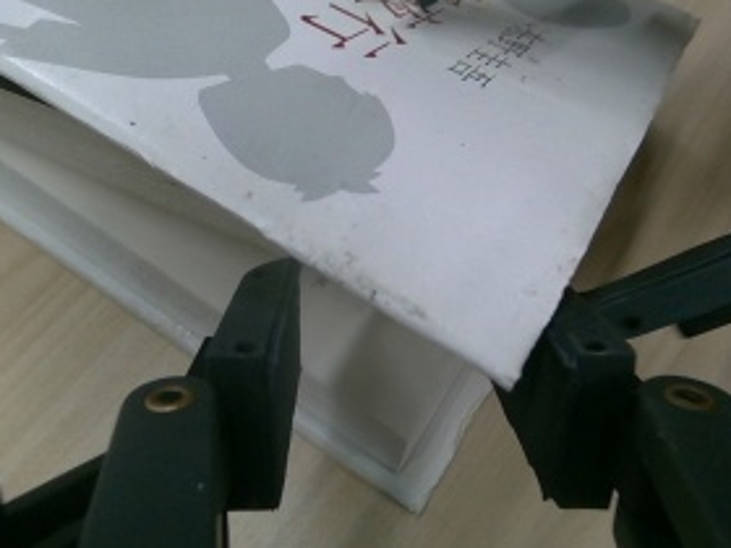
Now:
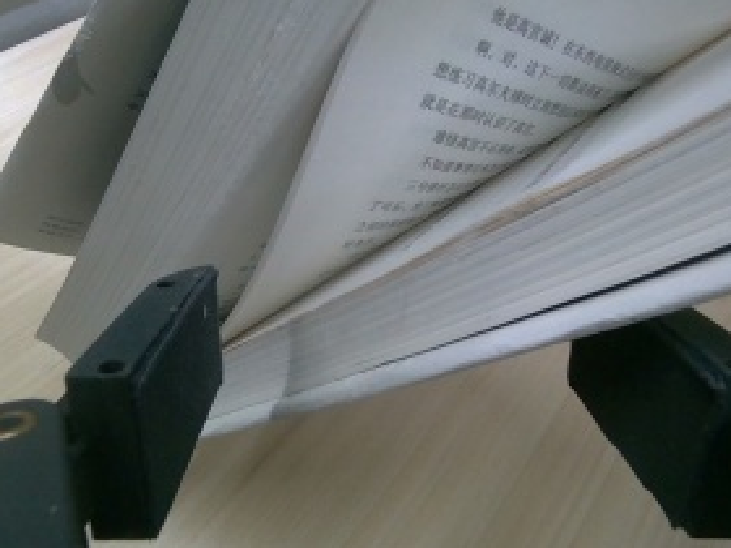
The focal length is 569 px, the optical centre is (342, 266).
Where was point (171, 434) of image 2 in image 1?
on the gripper
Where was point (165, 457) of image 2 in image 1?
on the gripper
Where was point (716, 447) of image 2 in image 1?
on the gripper
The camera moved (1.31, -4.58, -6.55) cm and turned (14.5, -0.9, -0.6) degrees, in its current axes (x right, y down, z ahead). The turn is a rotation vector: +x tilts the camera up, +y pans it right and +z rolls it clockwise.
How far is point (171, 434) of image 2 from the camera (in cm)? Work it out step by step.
Match in image 1: it moves with the camera, so can't triangulate
Depth: about 6.9 cm
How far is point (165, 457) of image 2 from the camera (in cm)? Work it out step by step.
Match in image 1: it moves with the camera, so can't triangulate
Depth: about 6.7 cm
